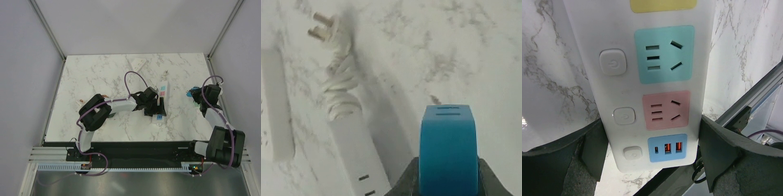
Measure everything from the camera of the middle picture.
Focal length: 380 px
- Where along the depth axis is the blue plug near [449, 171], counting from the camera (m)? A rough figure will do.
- About 0.11 metres.
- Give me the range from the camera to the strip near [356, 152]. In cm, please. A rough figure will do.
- Roughly 32 centimetres.
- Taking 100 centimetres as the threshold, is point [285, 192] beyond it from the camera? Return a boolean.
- false
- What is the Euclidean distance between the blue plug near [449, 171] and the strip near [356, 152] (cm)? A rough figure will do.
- 22 centimetres
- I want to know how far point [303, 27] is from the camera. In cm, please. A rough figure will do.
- About 47 centimetres.
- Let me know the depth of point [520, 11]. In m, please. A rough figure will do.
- 0.23 metres, roughly.
